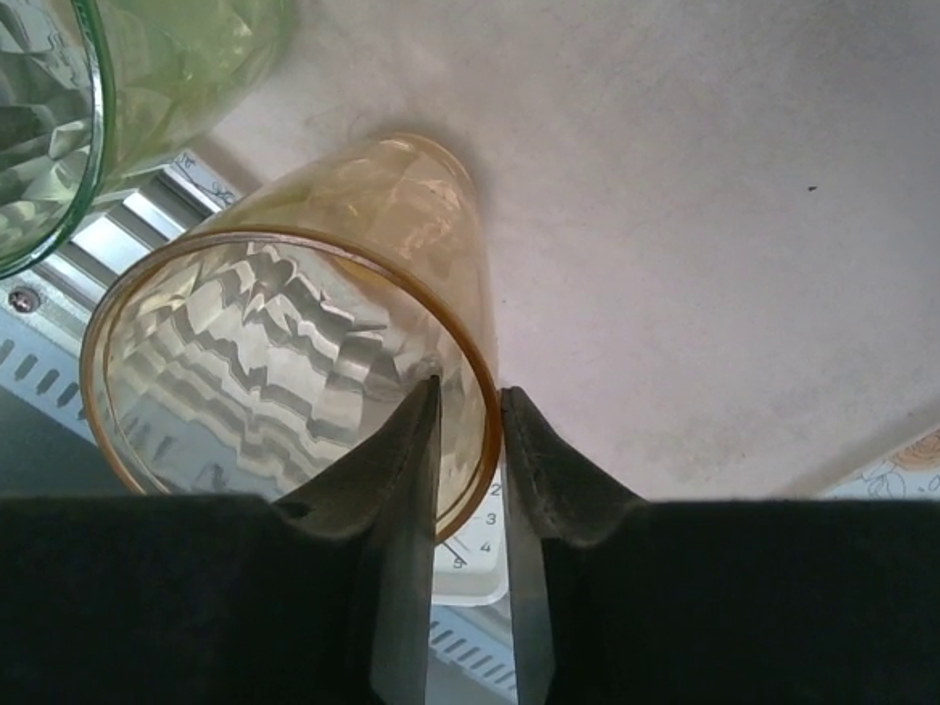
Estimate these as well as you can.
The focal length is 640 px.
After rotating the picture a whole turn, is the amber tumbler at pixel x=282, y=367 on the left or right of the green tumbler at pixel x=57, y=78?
right
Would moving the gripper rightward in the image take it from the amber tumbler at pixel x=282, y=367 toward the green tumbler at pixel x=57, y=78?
no
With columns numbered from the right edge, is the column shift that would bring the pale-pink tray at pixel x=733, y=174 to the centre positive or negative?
positive
